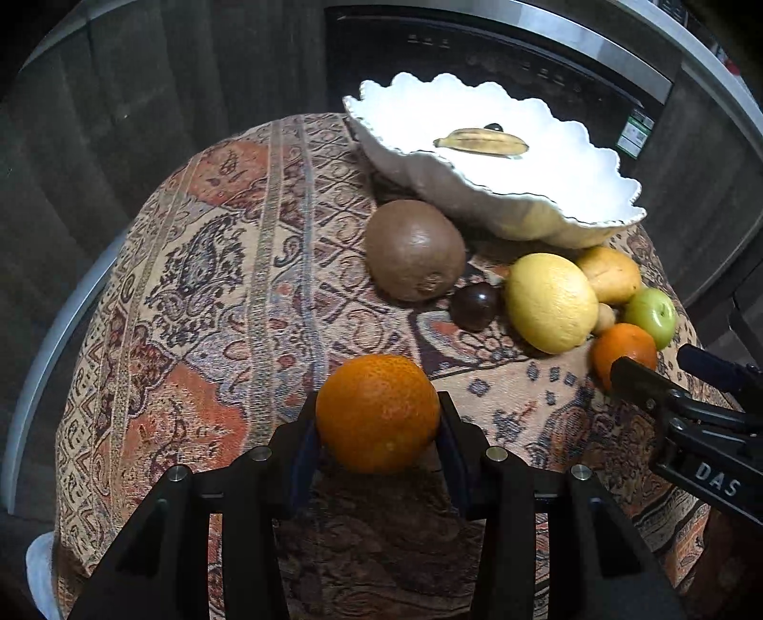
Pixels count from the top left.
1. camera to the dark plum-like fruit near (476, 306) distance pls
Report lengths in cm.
15.5 centimetres
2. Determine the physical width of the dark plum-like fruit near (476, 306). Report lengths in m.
0.028 metres
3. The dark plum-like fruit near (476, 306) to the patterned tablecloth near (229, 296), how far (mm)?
150 millimetres
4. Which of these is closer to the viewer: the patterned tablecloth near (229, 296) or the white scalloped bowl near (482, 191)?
the white scalloped bowl
